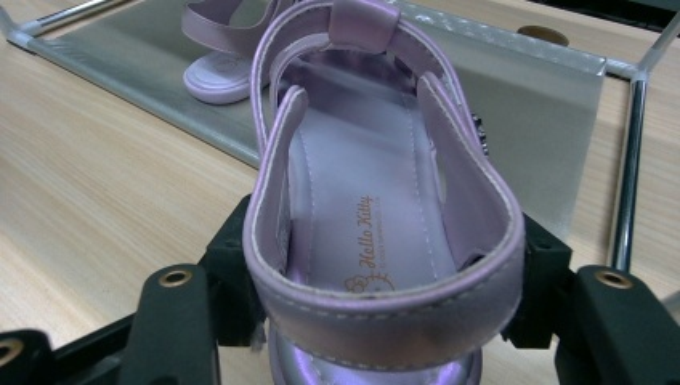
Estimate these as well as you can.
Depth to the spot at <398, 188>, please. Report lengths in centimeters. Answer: 12.5 cm
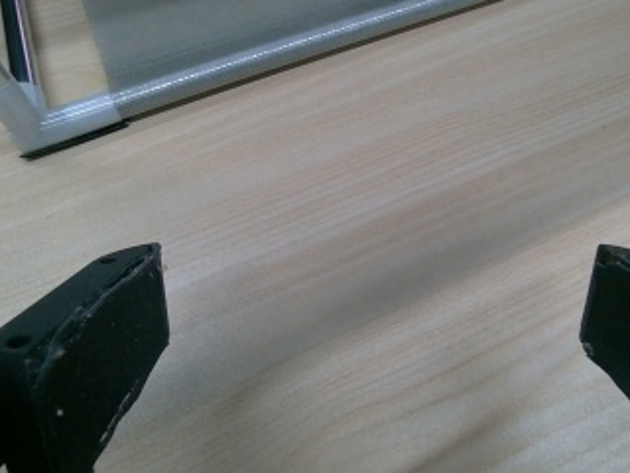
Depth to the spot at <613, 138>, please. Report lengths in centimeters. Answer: 15.2 cm
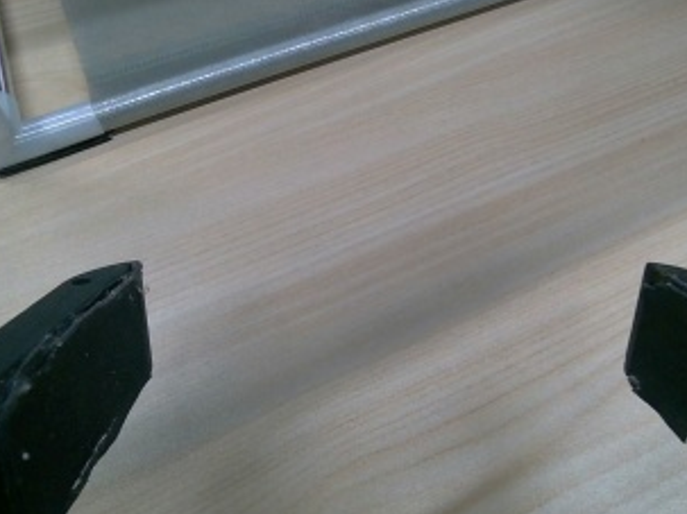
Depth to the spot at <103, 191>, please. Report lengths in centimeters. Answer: 15.6 cm
